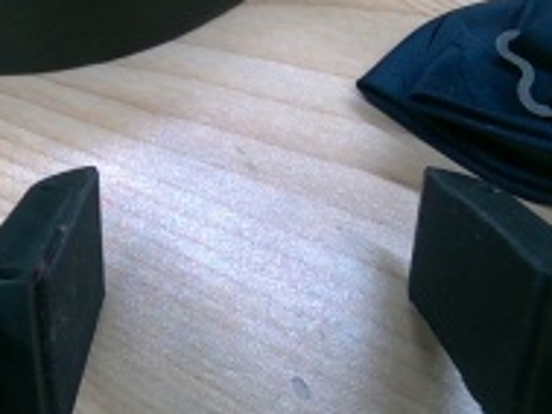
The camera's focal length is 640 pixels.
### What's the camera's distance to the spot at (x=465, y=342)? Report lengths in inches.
about 3.3 in

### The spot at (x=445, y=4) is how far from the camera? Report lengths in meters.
about 0.146 m

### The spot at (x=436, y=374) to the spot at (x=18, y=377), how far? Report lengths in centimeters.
about 6.7 cm

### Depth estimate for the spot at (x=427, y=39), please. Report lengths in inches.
about 4.9 in

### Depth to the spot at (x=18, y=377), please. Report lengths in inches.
about 2.6 in

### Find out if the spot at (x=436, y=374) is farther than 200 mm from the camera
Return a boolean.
false

